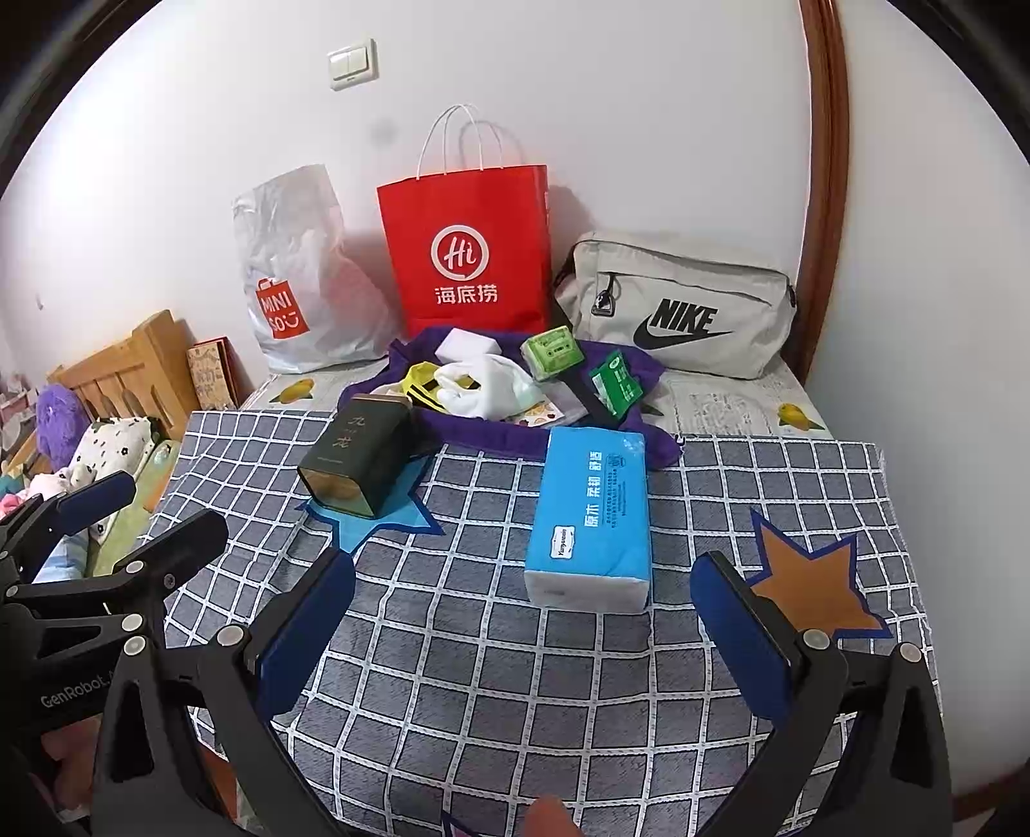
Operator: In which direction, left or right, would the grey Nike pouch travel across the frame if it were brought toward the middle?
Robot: left
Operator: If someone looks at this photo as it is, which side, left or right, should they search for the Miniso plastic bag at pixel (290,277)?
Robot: left
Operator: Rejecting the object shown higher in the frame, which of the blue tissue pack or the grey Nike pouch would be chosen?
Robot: the blue tissue pack
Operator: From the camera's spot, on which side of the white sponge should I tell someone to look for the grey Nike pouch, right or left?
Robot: right
